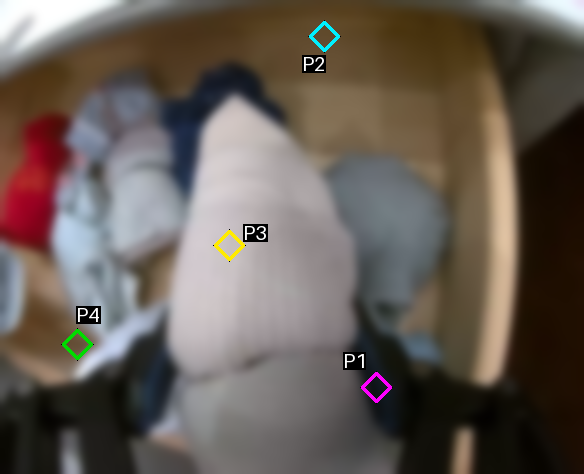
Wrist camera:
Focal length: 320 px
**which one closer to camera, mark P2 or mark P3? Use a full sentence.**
Comparing mark P2 with mark P3, the nearer to the camera is mark P3.

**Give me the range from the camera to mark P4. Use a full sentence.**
The camera's distance to mark P4 comes out to 0.190 metres.

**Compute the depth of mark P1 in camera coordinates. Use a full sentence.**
The distance from the camera to mark P1 is 0.074 metres.

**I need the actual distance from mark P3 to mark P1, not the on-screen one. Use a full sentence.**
Measured in 3D, the distance from mark P3 to mark P1 is 0.056 metres.

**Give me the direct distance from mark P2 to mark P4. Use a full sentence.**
As the crow flies, mark P2 to mark P4 is 0.294 metres.

